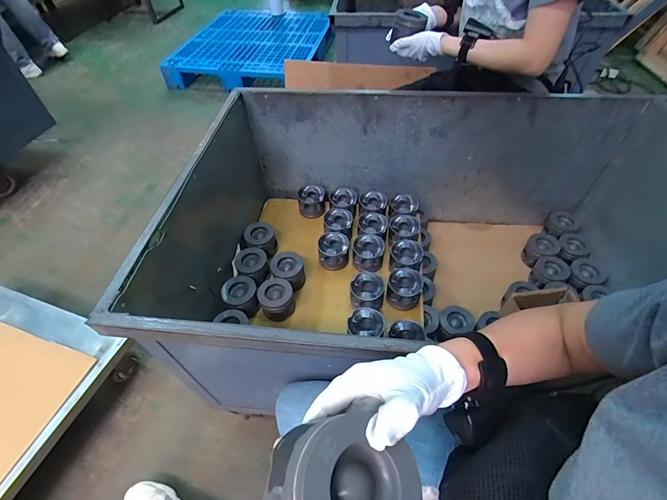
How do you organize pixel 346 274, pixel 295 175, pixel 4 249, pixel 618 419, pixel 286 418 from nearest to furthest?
pixel 618 419 < pixel 286 418 < pixel 346 274 < pixel 295 175 < pixel 4 249

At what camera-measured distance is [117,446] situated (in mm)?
986

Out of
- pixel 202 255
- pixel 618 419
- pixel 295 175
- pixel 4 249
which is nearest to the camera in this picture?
pixel 618 419

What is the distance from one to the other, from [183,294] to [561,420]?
2.471 feet

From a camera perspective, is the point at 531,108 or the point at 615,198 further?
the point at 615,198

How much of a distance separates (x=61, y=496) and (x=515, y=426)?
1.18 meters

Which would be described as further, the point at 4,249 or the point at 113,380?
the point at 4,249

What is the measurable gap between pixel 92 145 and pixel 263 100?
4.674ft

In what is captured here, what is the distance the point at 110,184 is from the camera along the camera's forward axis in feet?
5.34

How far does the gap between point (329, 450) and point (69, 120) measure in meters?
2.45

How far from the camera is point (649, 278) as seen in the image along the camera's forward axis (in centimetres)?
101.9

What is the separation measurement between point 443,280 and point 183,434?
915 mm

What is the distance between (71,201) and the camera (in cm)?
160.2

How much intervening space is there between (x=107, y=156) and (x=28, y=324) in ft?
3.50

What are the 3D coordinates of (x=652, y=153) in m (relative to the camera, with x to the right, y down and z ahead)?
(0.905, -0.273, 0.970)

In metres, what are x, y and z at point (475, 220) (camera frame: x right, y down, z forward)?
(0.493, -0.103, 1.185)

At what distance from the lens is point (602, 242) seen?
3.514 feet

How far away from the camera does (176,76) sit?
2.15 metres

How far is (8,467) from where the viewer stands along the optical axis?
0.80 m

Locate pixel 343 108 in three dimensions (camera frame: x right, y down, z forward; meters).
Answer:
(0.027, -0.383, 0.927)

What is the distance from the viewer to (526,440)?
315mm

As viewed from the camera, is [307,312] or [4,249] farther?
[4,249]

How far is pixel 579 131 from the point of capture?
37.49 inches
